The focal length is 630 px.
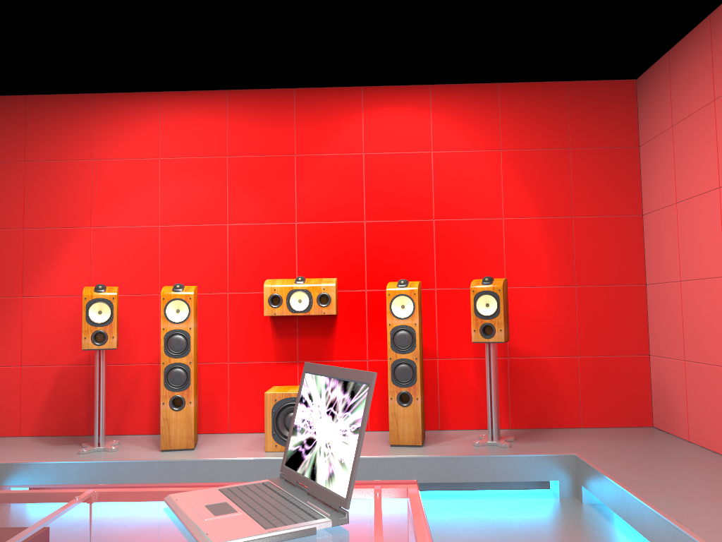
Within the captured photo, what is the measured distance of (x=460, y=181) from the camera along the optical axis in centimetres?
454

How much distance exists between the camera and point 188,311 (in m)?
3.98

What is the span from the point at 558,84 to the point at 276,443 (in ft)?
10.5

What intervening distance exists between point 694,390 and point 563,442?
846 millimetres

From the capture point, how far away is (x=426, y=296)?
449cm

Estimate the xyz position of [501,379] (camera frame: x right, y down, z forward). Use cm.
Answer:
(100, 77, 444)

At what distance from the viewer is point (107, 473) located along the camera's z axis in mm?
3668

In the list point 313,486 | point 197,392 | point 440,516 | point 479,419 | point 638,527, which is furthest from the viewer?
point 479,419

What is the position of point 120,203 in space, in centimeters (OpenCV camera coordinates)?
(-176, -49, 458)

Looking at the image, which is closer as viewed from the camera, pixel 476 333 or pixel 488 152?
pixel 476 333

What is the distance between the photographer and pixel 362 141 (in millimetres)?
4571

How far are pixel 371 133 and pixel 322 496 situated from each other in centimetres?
362

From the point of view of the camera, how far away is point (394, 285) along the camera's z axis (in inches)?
158

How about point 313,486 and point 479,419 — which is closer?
point 313,486

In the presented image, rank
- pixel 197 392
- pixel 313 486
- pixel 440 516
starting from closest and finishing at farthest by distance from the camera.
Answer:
pixel 313 486 → pixel 440 516 → pixel 197 392

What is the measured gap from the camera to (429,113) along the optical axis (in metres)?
4.57

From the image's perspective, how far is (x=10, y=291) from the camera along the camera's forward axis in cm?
455

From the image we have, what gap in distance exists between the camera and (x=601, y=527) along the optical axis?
3.12 meters

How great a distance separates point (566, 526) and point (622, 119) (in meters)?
2.90

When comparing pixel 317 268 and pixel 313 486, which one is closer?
pixel 313 486

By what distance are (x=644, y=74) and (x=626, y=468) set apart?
9.04ft

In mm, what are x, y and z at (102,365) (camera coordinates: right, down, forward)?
(-1653, 607, 4001)

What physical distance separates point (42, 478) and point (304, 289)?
1937 mm
